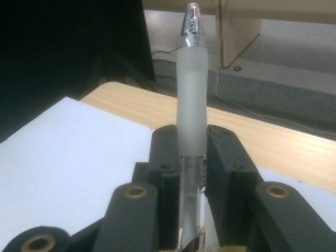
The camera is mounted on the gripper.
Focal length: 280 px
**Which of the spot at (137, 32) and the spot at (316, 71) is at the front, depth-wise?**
The spot at (137, 32), I think.

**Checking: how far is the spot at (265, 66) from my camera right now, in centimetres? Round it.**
That's 168 cm.

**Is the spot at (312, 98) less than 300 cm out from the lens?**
yes

